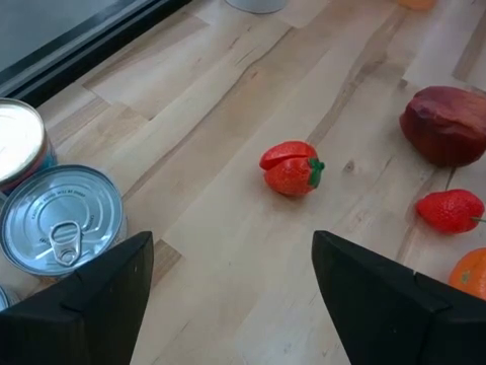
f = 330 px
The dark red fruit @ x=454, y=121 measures 7 centimeters across.
